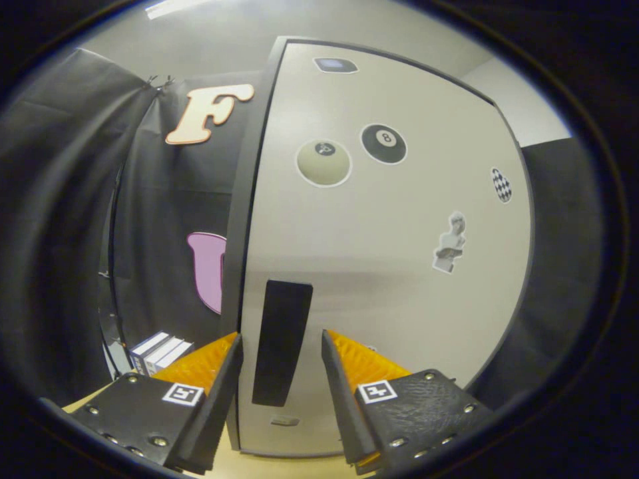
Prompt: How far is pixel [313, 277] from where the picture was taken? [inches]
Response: 6.2 in

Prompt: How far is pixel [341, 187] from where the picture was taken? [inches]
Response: 6.4 in

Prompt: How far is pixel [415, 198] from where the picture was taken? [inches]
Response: 6.7 in

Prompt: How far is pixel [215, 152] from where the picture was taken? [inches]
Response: 22.6 in

